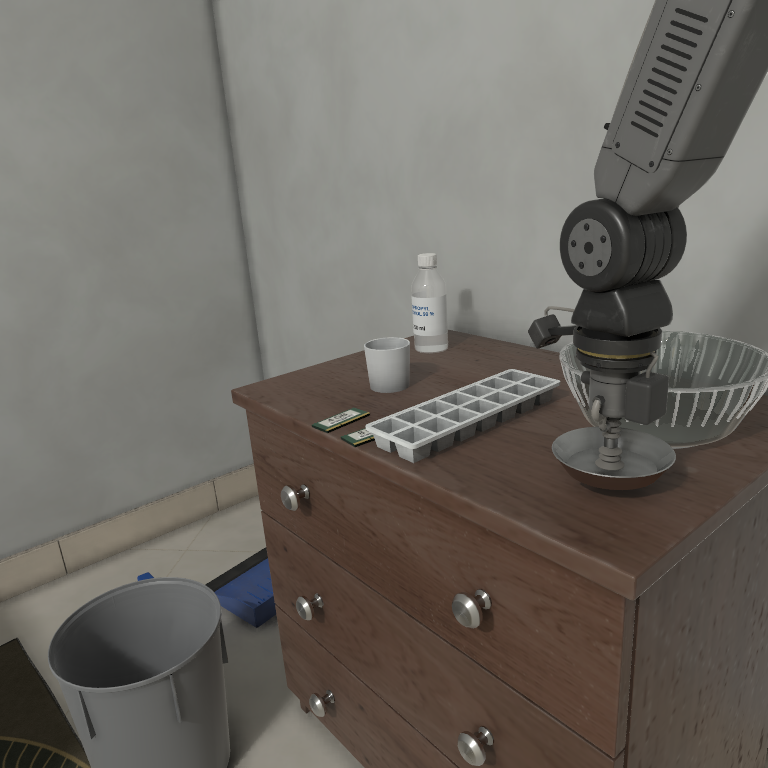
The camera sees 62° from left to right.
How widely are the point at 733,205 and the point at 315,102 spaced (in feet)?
2.81

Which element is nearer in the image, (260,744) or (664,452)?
(664,452)

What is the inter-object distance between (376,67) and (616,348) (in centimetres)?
85.3

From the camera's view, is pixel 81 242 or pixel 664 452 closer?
pixel 664 452

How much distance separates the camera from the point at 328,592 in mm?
872

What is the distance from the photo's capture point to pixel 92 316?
4.837 feet

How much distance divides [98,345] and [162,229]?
1.027ft

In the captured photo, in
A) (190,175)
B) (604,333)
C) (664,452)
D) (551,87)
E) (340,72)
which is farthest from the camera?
(190,175)

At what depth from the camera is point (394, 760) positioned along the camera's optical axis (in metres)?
0.85

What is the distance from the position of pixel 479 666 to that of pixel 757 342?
0.50 m

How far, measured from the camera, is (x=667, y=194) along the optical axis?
45.6 centimetres

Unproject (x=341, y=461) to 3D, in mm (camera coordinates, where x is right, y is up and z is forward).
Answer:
(-50, -91, 754)

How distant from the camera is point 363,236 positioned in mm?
1297

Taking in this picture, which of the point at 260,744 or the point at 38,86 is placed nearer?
the point at 260,744

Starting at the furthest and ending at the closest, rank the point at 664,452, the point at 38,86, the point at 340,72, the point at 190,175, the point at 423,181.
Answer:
the point at 190,175, the point at 38,86, the point at 340,72, the point at 423,181, the point at 664,452

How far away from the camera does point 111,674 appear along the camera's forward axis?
104.4 centimetres

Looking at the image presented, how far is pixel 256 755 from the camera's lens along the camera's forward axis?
1039 mm

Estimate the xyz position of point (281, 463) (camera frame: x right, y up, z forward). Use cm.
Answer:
(-14.0, -10.9, 87.8)

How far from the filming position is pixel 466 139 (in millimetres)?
1031

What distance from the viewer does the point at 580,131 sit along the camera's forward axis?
877mm

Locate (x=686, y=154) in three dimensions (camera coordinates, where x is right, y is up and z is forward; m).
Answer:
(0.201, 0.153, 0.428)

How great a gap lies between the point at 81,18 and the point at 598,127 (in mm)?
1114

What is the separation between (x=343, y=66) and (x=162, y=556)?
1.20 metres
